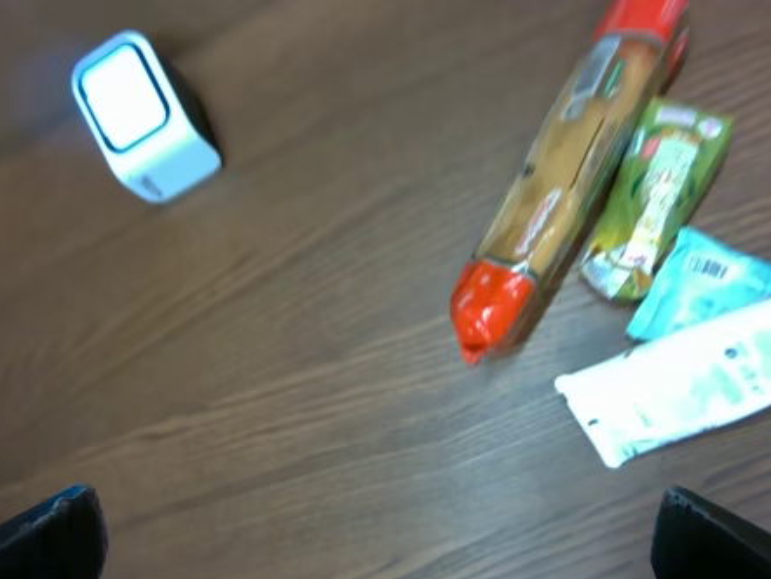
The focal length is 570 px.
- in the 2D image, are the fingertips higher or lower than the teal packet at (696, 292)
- Lower
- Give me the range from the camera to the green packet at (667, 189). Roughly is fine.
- Around 0.36 metres
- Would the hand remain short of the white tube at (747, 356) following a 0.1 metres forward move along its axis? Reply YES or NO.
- YES
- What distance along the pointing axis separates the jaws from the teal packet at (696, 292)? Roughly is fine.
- Around 0.27 metres
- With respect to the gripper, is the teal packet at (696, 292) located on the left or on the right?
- Right
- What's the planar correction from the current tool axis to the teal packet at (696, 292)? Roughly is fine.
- Right by 0.21 metres / down by 0.07 metres
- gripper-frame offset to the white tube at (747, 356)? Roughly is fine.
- Right by 0.22 metres / down by 0.09 metres / forward by 0.22 metres
